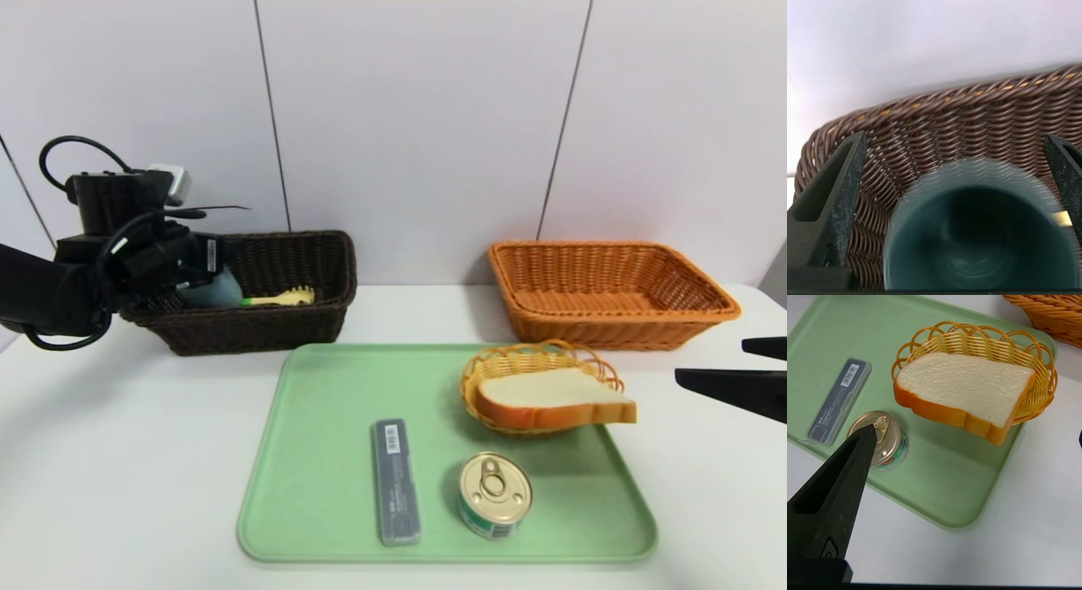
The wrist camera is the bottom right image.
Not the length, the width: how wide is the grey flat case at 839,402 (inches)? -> 1.5 inches
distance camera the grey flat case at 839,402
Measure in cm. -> 34.9 centimeters
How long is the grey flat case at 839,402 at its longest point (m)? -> 0.126 meters
